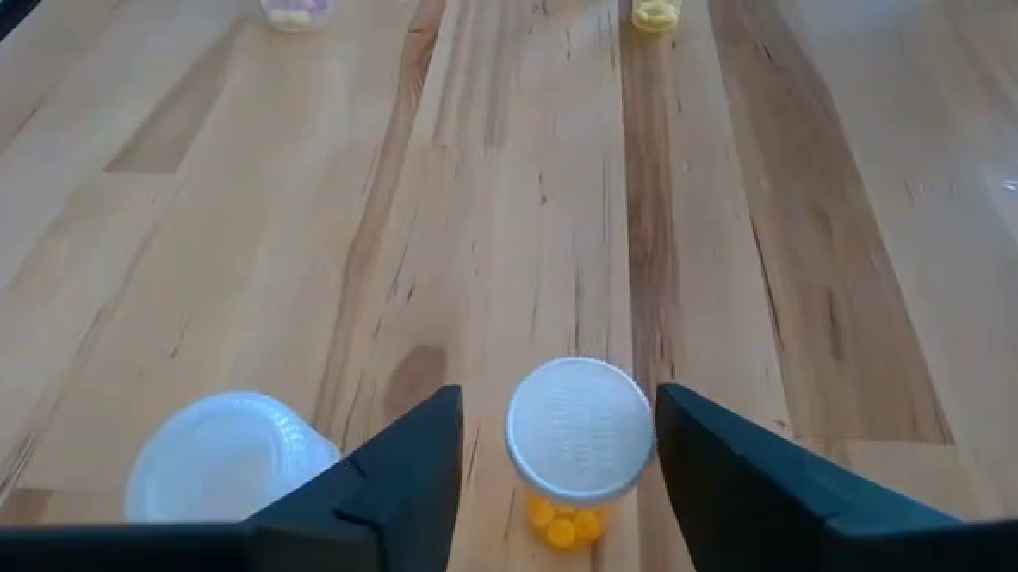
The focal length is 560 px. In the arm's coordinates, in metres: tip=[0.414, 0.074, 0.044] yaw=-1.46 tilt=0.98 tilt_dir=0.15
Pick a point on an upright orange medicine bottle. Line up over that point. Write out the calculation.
Upright orange medicine bottle: pixel (577, 438)
Spot straight below the gripper: (570, 406)
Offset right in the picture ≈ 0.001 m
Offset up in the picture ≈ -0.011 m
Picture right, in the arm's axes = (cos(yaw), sin(yaw)) = (cos(-1.46), sin(-1.46)) = (0.111, -0.994)
Picture up, in the arm's axes = (-sin(yaw), cos(yaw)) = (0.994, 0.111)
Move = offset right * picture right + offset up * picture up = 0.001 * (0.111, -0.994) + (-0.011) * (0.994, 0.111) = (-0.011, -0.002) m
Target = tip + move = (0.414, 0.074) + (-0.011, -0.002) = (0.403, 0.072) m
Distance to move = sqrt((-0.011)^2 + (-0.002)^2) = 0.011 m
Lined up before moving (within 0.02 m)? 0.011 < 0.02, so yes
